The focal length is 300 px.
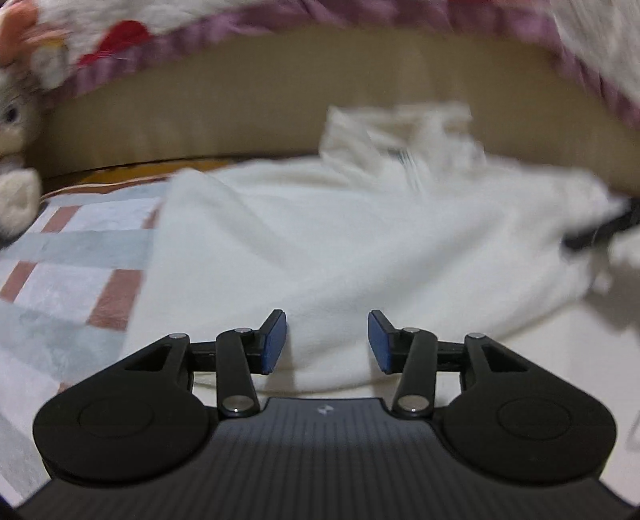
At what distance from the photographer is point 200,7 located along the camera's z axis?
251 mm

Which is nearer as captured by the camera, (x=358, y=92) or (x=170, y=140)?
(x=358, y=92)

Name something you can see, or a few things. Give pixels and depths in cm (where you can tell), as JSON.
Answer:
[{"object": "checked blanket", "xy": [68, 256], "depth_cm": 27.5}, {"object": "plush rabbit", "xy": [14, 159]}, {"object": "white fleece garment", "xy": [339, 240], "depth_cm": 24.9}, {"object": "quilt", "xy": [279, 24], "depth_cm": 26.6}]

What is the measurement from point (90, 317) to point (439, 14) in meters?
0.488

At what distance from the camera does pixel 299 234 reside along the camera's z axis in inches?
10.12

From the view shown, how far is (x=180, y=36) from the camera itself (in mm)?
280

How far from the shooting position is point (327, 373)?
0.560ft

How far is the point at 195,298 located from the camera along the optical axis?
20.0 cm

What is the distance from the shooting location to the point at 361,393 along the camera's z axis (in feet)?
0.539

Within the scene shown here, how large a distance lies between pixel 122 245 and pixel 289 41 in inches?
12.26

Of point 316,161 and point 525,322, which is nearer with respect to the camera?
point 525,322

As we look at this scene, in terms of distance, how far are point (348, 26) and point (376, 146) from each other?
0.156 metres

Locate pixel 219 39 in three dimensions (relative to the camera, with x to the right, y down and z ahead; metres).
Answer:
(-0.124, -0.248, 0.276)

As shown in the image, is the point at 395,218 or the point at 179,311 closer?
the point at 179,311

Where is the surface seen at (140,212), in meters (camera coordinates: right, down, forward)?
(-0.233, -0.046, 0.327)

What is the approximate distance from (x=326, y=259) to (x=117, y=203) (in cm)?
32.4

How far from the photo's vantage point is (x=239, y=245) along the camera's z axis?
0.790 feet

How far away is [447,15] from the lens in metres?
0.245
